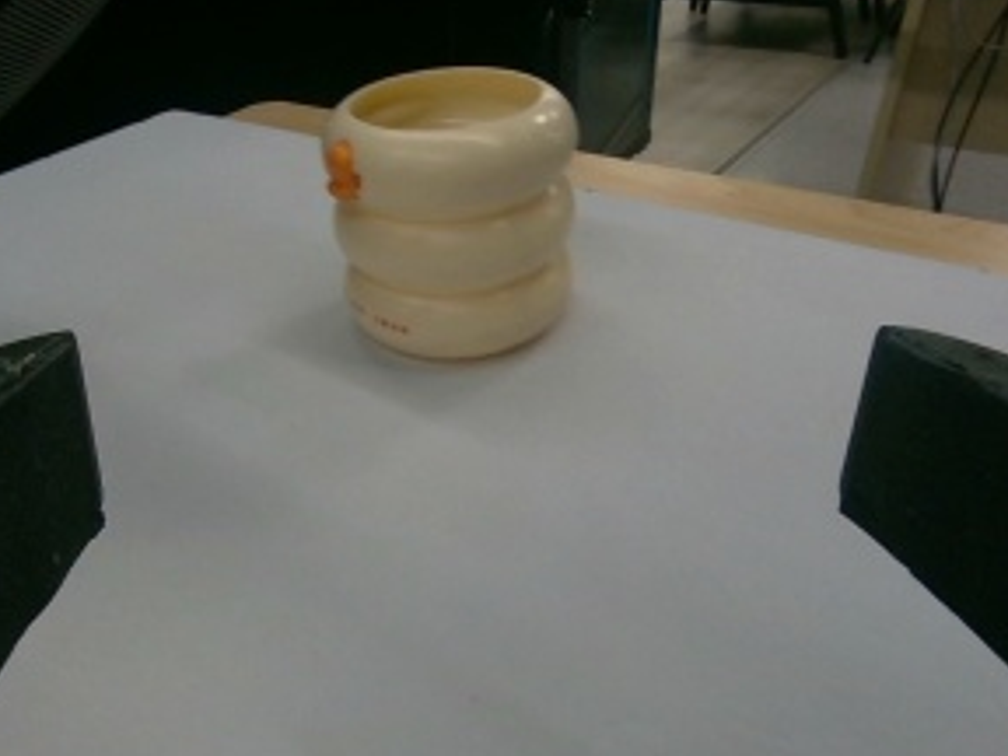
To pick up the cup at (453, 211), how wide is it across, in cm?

around 9.7 cm

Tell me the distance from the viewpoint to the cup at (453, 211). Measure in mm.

around 282 mm

